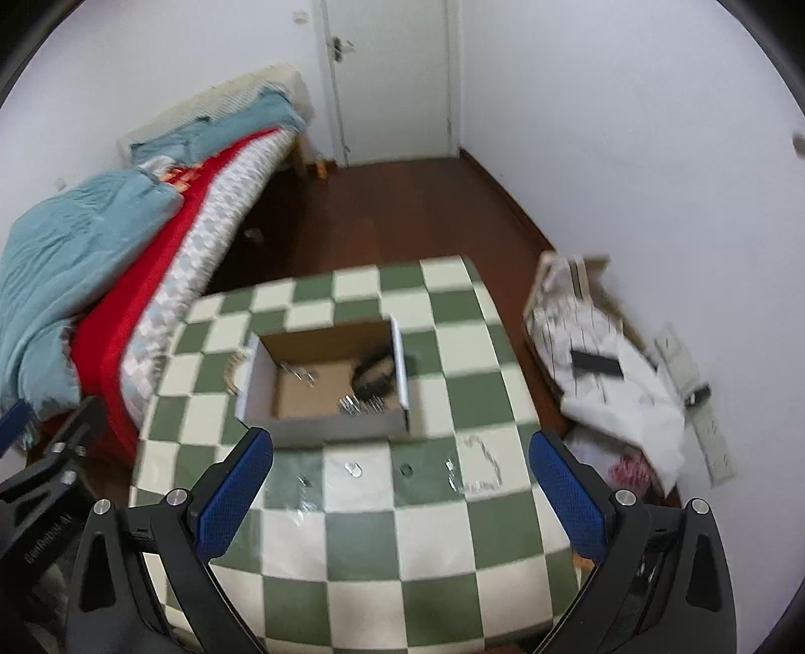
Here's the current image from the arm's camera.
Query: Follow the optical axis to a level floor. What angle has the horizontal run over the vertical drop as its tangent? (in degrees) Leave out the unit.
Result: 41
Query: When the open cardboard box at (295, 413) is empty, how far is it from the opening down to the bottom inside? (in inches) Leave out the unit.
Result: 2.8
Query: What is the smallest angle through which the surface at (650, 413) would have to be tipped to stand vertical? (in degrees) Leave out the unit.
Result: 72
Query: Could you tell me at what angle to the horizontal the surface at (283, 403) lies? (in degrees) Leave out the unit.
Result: 2
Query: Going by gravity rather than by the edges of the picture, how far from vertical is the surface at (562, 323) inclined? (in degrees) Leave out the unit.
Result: 80
